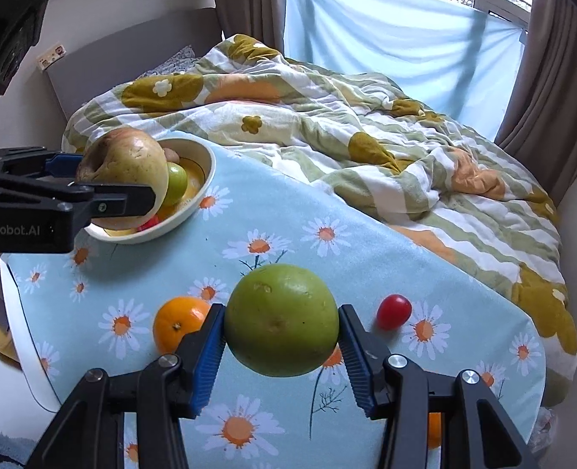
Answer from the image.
The difference in camera distance, point (346, 233) minus the red cherry tomato at (394, 311), is 81 millimeters.
Relative to the camera, the green apple at (281, 320) sits at a depth of 91 millimeters.
Looking through the camera, the rumpled quilt at (364, 134) is about 659 millimeters away.
Point (218, 331) appears at a camera distance of 99 millimeters.
